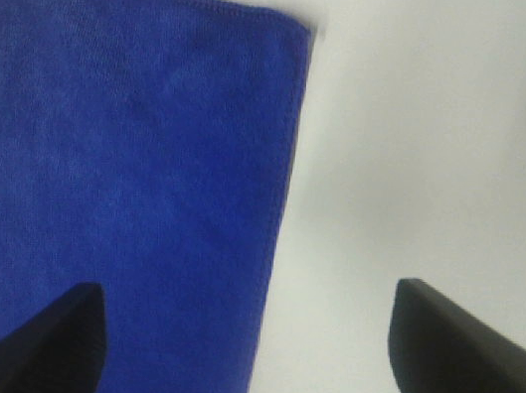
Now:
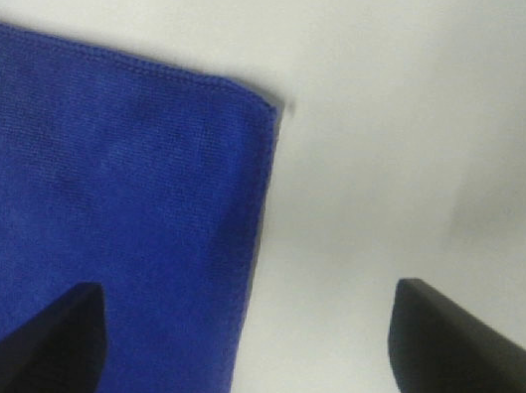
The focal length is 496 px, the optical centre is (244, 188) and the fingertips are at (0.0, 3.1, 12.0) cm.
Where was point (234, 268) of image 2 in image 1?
[274, 170]
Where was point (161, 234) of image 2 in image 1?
[215, 144]
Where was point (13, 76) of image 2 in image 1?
[92, 15]
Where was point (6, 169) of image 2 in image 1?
[86, 93]
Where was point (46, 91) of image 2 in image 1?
[119, 27]
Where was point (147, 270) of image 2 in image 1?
[202, 177]
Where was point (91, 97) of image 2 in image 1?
[157, 30]
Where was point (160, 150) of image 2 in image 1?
[214, 73]
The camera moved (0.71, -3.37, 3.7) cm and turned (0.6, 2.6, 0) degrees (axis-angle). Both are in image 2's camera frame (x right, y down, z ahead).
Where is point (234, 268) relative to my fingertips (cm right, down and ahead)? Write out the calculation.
Match in image 1: (274, 170)
Lens distortion: small
With the camera's turn undone = (274, 170) rotated by (-0.6, -2.6, 0) degrees = (251, 175)
Disparity in y = 175 - 268 = -93 px
Pixels from centre = 175 - 188 = -13 px
Depth = (focal length × move down - pixels from centre × move ahead) / disparity = (496 × (-3.37) - (-13) × 3.7) / (-93) = (-1671.52 - (-48.1)) / (-93) = -1623.42 / (-93) = 17.5 cm
Right of the camera = (x - centre x) × depth / focal length = (234 - 244) × 17.5 / 496 = -0.4 cm
Down from the camera = (y - centre y) × depth / focal length = (268 - 188) × 17.5 / 496 = 2.8 cm
From the fingertips = (right, down, depth) - fingertips = (-0.4, 2.8, 17.5) - (0.0, 3.1, 12.0) = (-0.4, -0.3, 5.5) cm
If I closed now, would that point be between the fingertips? no
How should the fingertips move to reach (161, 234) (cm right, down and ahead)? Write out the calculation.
Match in image 1: (215, 144)
Lens distortion: small
With the camera's turn undone = (215, 144) rotated by (-0.6, -2.6, 0) degrees = (192, 149)
Disparity in y = 149 - 234 = -85 px
Pixels from centre = 149 - 188 = -39 px
Depth = (focal length × move down - pixels from centre × move ahead) / disparity = (496 × (-3.37) - (-39) × 3.7) / (-85) = (-1671.52 - (-144.3)) / (-85) = -1527.22 / (-85) = 18.0 cm
Right of the camera = (x - centre x) × depth / focal length = (161 - 244) × 18.0 / 496 = -3.0 cm
Down from the camera = (y - centre y) × depth / focal length = (234 - 188) × 18.0 / 496 = 1.7 cm
From the fingertips = (right, down, depth) - fingertips = (-3.0, 1.7, 18.0) - (0.0, 3.1, 12.0) = (-3.0, -1.4, 6.0) cm
If I closed now, would that point be between the fingertips? no
